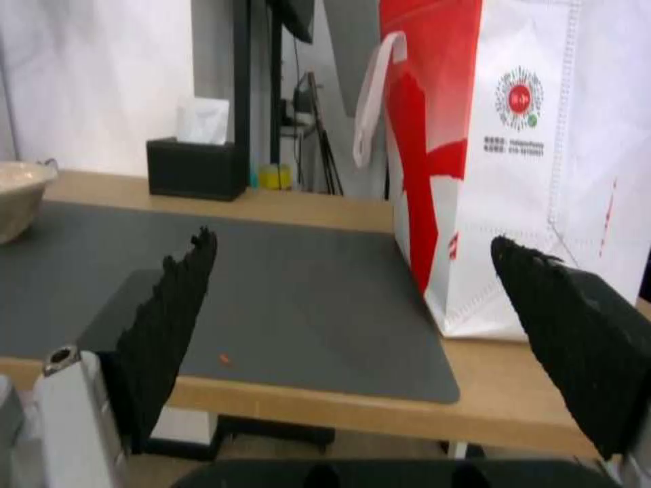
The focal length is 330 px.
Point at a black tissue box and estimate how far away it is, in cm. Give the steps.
Location: (188, 170)
Opposite edges: (148, 164), (245, 173)
Apparent span = √((245 - 148)² + (173 - 164)²) = 97 px
True span ≈ 21.9 cm
Distance = focal length × true span / apparent span = 330 × 21.9 / 97 = 74.5 cm
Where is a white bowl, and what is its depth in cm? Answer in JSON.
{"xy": [26, 202], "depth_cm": 48.1}
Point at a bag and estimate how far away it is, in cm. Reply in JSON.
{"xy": [516, 100], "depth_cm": 31.0}
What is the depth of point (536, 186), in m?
0.322
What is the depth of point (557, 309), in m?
0.092
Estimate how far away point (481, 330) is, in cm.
35.4
